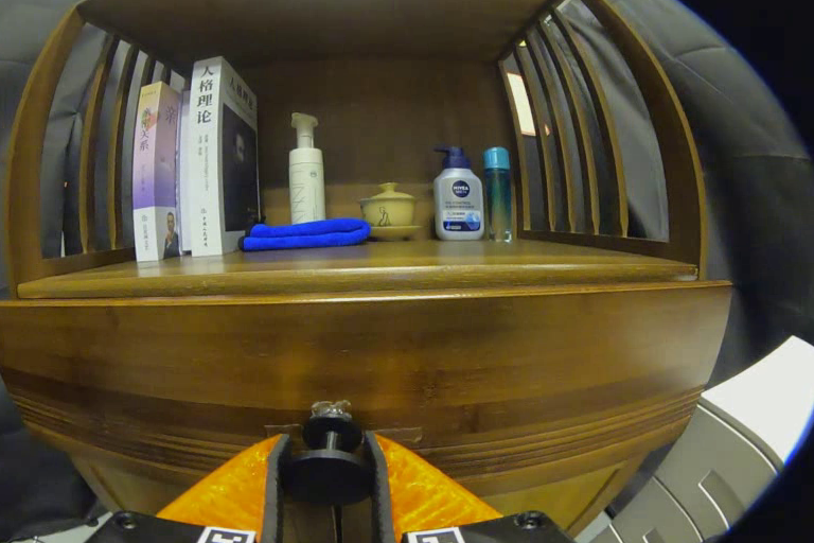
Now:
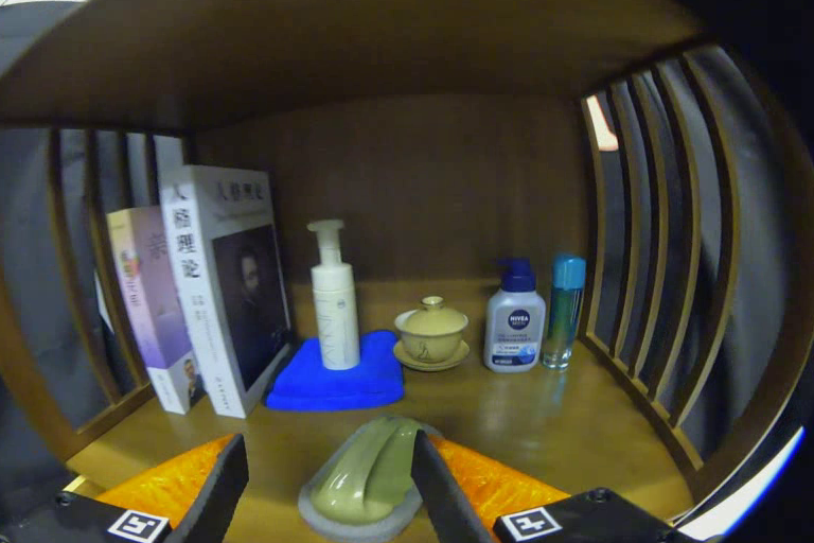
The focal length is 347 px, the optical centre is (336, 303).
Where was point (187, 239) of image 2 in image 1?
[206, 97]
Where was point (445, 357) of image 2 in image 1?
[402, 222]
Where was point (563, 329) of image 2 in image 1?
[500, 205]
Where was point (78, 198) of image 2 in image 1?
[115, 82]
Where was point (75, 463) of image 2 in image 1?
[34, 285]
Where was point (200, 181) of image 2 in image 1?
[225, 67]
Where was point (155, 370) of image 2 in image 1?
[142, 211]
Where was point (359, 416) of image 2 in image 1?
[330, 251]
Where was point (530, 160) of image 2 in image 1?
[460, 99]
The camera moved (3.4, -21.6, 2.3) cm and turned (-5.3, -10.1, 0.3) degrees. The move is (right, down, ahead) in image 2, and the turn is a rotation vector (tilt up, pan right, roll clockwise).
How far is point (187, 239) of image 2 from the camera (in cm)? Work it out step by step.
Same point in image 1: (206, 97)
Lens distortion: too large to triangulate
Estimated depth ≈ 26.1 cm
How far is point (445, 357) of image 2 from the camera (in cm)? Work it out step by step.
Same point in image 1: (402, 222)
Lens distortion: too large to triangulate
Estimated depth ≈ 35.9 cm
